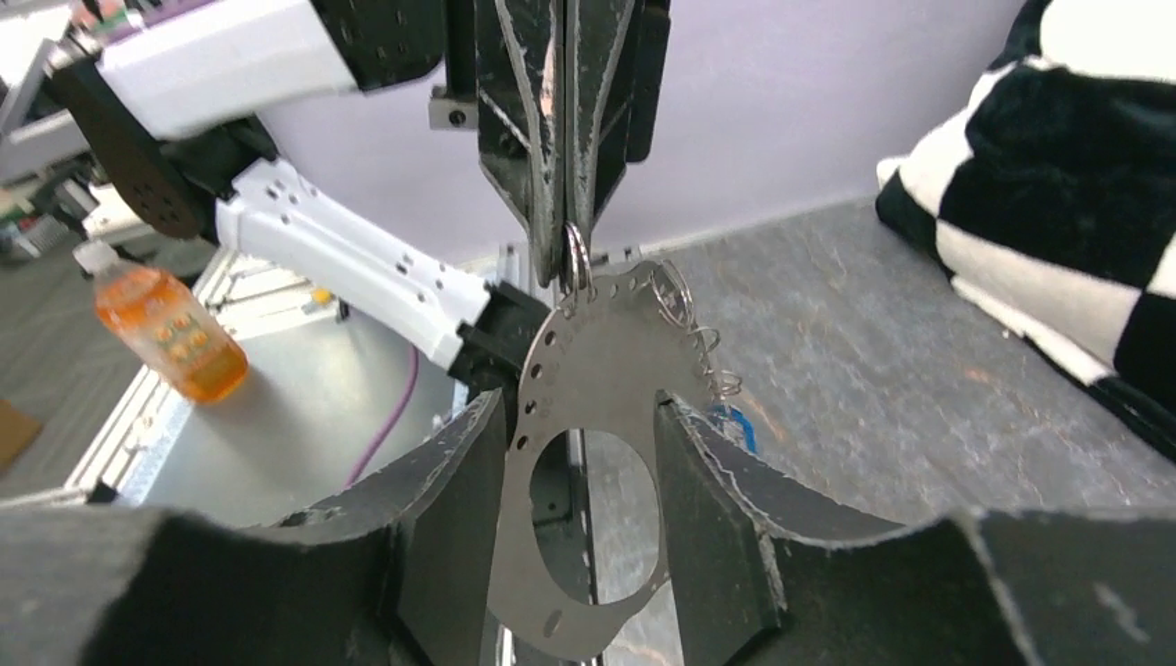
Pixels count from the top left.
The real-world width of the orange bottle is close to 8 cm.
